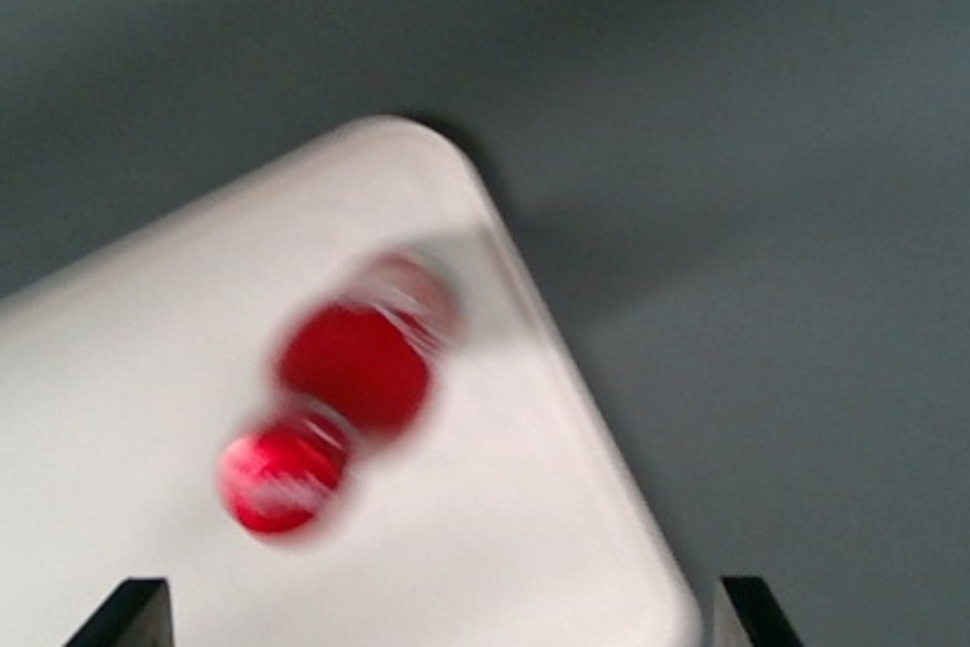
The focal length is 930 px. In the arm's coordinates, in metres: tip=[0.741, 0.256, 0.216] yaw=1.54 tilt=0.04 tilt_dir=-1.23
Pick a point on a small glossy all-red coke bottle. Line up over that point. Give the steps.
Small glossy all-red coke bottle: pixel (355, 363)
Going straight down, the gripper lands at: (493, 331)
Gap right in the image ≈ -0.031 m
Gap up in the image ≈ 0.017 m (as if seen from straight overhead; perspective puts the point's pixel below the landing spot)
Image right, in the arm's axes = (cos(yaw), sin(yaw)) = (cos(1.54), sin(1.54)) = (0.031, 1.000)
Image up, in the arm's axes = (-sin(yaw), cos(yaw)) = (-1.000, 0.031)
Move = gap right × image right + gap up × image up = -0.031 × (0.031, 1.000) + 0.017 × (-1.000, 0.031) = (-0.018, -0.030) m
Goal = tip + move = (0.741, 0.256) + (-0.018, -0.030) = (0.723, 0.226) m
Distance to move = √((-0.018)² + (-0.030)²) = 0.035 m
Lined up to begin with (within 0.02 m)? 0.035 ≥ 0.02, so no
